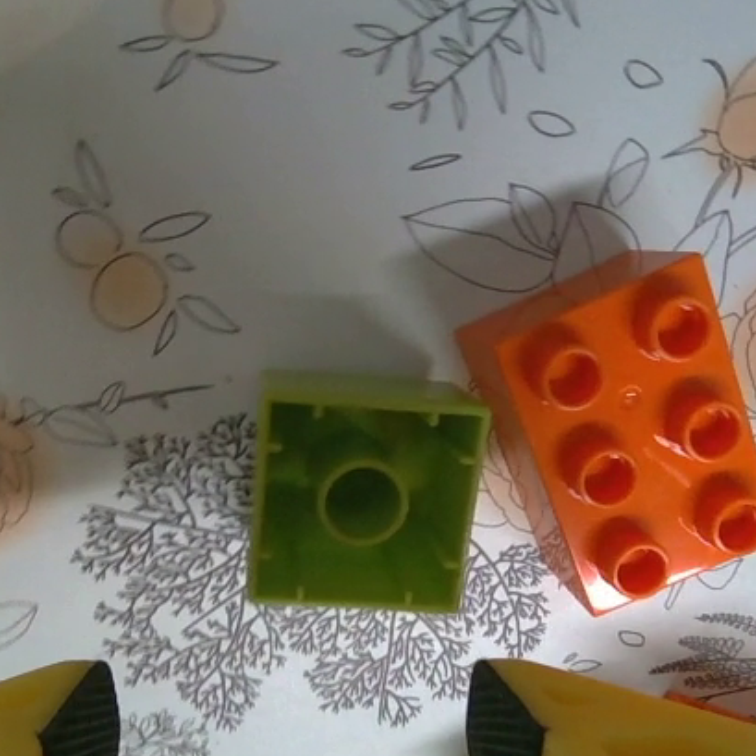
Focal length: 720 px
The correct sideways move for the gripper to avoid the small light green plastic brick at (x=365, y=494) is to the left.
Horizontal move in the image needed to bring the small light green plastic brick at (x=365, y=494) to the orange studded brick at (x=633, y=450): right.
